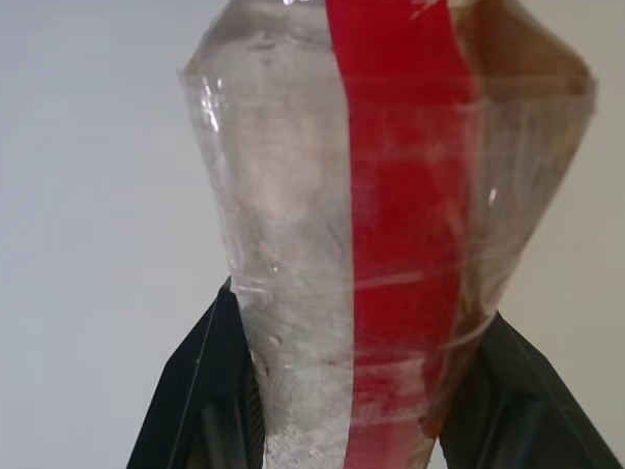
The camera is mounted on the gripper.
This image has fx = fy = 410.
The photo places the surface at (204, 331) at a depth of 7.0 centimeters.
The distance from the surface at (239, 350) to the surface at (247, 394) is 0.8 centimeters.
Looking through the camera, the surface at (137, 447) is about 5.8 centimeters away.
distance from the surface at (204, 331) to the surface at (392, 402) is roughly 3.3 centimeters
The depth at the surface at (239, 350) is 6.4 centimeters.
